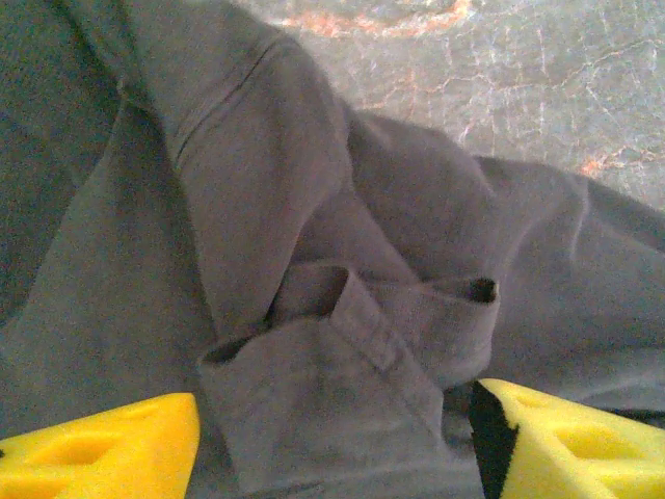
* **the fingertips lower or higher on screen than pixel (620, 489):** higher
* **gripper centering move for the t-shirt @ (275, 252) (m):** left: 0.019, then up: 0.012
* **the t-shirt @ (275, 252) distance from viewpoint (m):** 0.136
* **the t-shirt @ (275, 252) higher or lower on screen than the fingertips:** higher
